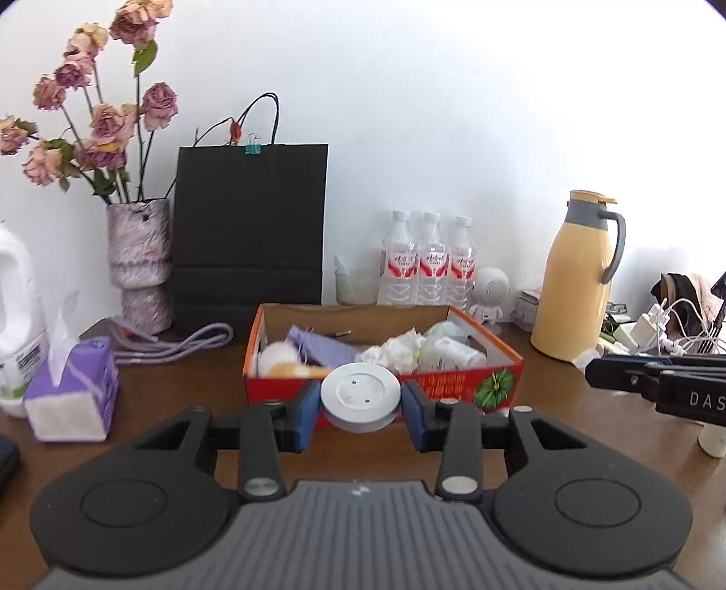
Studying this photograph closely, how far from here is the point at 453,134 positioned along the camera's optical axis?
1.973 feet

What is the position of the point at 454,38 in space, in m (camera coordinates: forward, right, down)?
(0.533, 0.198, -0.560)

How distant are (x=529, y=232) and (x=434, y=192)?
0.819 ft

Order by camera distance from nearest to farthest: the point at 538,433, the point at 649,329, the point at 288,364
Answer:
the point at 538,433 < the point at 288,364 < the point at 649,329

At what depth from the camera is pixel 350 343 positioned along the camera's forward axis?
56.4cm

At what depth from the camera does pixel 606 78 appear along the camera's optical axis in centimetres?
58.6

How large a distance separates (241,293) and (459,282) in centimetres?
40.1

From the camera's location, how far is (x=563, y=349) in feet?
1.759

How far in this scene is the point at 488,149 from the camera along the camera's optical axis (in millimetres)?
620

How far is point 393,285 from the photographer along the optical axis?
0.618 meters

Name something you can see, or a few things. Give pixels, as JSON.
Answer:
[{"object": "white round disc", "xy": [360, 395]}]

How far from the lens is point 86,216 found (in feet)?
1.694

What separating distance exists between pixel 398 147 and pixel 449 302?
319 mm

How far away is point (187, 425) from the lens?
0.277ft

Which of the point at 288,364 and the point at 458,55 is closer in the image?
the point at 288,364

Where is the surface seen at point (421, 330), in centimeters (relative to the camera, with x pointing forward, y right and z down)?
(58.7, 10.6, 4.7)

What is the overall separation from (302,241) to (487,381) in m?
0.334

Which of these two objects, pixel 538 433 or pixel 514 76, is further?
pixel 514 76
